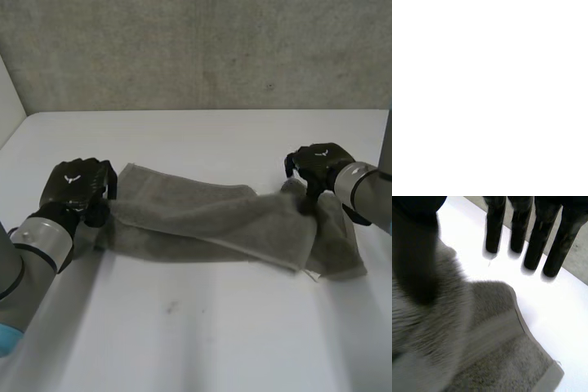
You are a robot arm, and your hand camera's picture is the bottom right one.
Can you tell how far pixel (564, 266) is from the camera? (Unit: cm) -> 54 cm
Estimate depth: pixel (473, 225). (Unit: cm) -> 49 cm
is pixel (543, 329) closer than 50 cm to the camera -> yep
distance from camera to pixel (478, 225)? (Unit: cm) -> 51 cm
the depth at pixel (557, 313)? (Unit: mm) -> 357 mm
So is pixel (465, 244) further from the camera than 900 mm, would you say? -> nope
